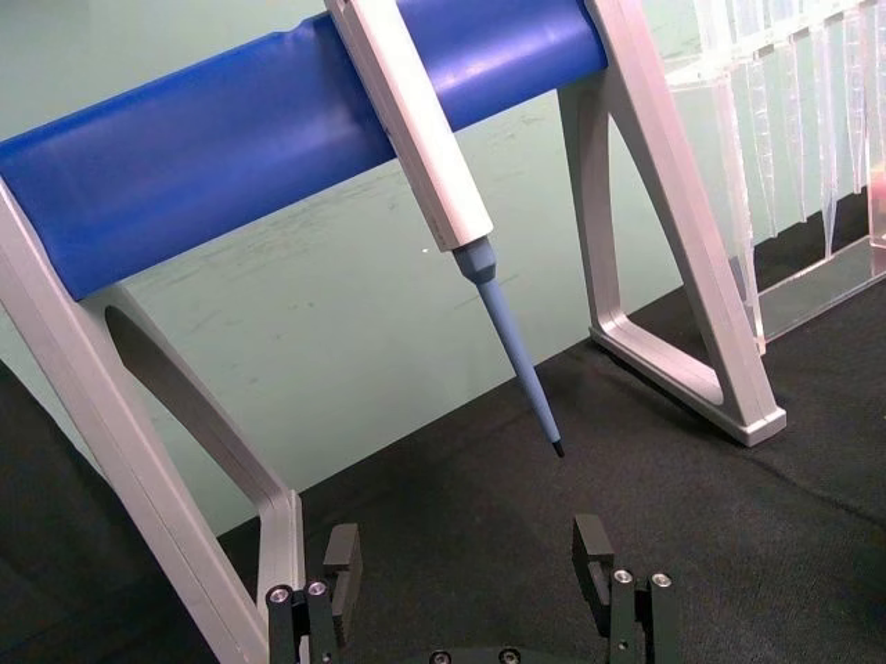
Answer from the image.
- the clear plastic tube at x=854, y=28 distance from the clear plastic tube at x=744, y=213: 149mm
